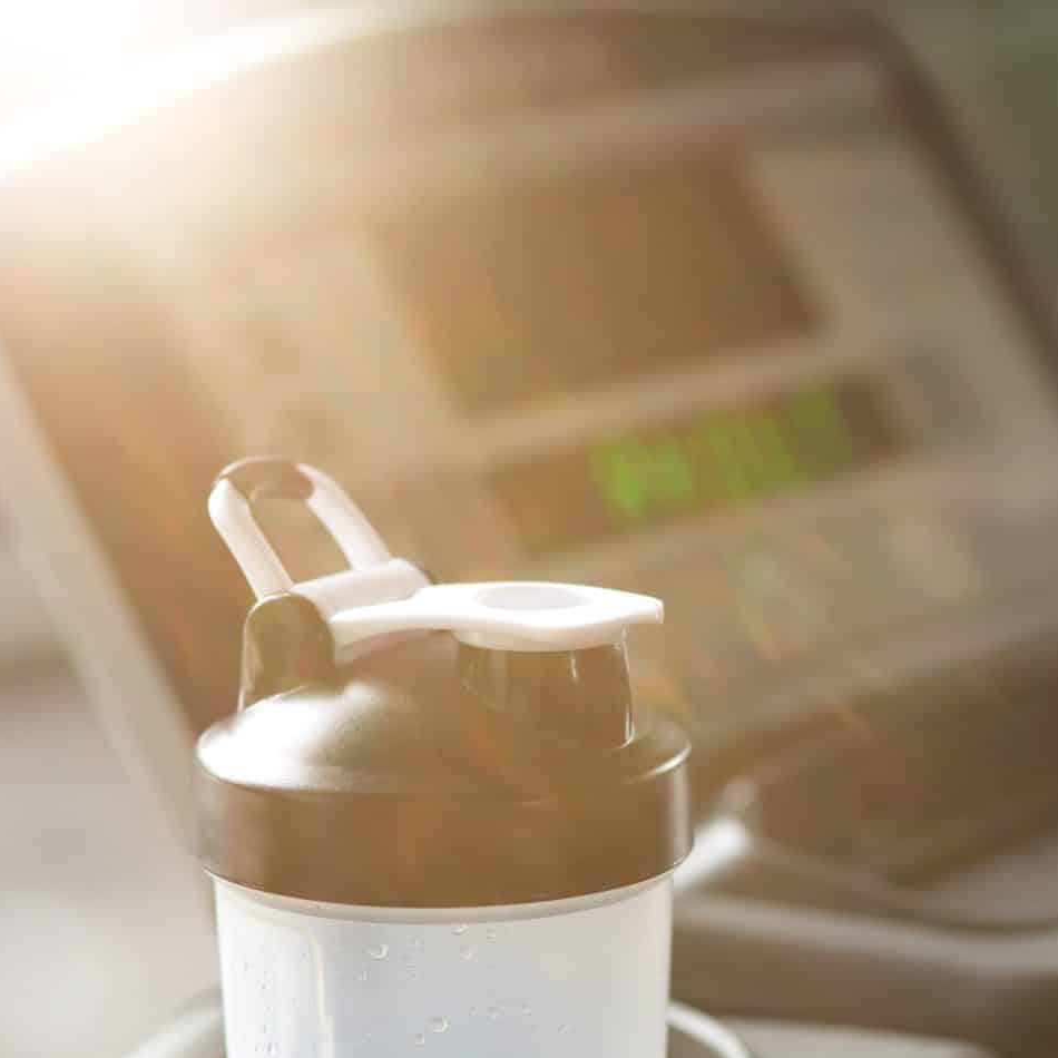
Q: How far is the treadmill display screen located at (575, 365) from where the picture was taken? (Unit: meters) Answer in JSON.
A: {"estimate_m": 1.065}
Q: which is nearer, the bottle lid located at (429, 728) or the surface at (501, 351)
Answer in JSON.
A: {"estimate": "bottle lid located at (429, 728)"}
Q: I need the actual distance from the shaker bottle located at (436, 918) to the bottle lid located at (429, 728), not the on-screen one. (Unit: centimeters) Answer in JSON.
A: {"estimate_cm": 3.8}
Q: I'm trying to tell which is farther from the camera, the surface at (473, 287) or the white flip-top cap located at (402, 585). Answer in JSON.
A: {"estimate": "surface at (473, 287)"}
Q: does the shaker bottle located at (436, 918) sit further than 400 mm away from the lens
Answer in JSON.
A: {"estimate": true}
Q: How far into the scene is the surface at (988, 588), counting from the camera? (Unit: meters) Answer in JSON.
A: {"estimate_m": 1.125}
